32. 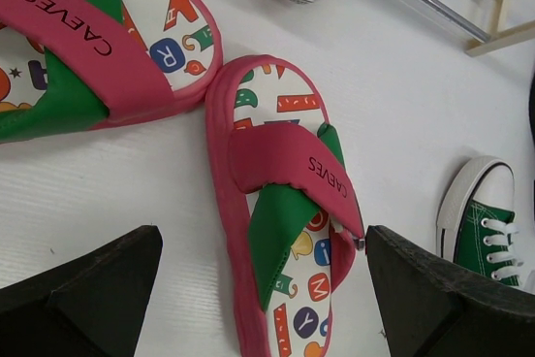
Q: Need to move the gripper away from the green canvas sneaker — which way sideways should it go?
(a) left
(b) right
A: a
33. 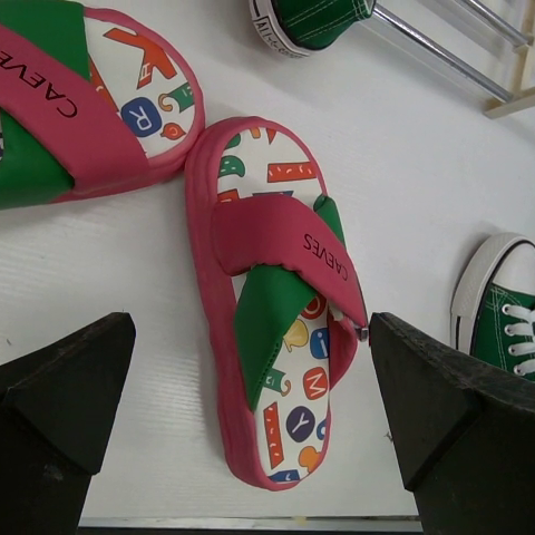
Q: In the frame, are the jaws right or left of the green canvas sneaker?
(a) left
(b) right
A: a
